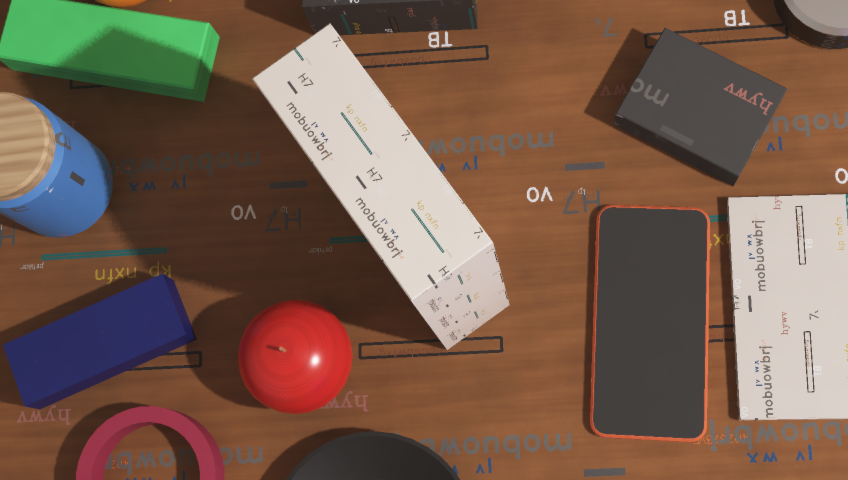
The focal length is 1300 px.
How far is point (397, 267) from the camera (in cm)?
68.8
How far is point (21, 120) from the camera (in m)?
0.835
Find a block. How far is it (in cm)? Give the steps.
Position in the image: (110, 47)
Edges: (102, 84), (114, 8)
Size in pixels = √((114 - 102)² + (84 - 8)²) = 77 px
Actual size ≈ 5.6 cm
Distance from the camera = focal length · actual size / size in pixels = 1300 · 5.6 / 77 = 94.5 cm
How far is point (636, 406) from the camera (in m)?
0.868
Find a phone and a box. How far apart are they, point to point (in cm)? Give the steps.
Phone: at (650, 323), depth ≈ 87.9 cm
Box: at (699, 106), depth ≈ 88.4 cm
Gap across the image ≈ 15.2 cm
Depth gap = 88.4 - 87.9 = 0.5 cm
Total distance = √(gap across the image² + depth gap²) = √(15.2² + 0.5²) = 15.2 cm
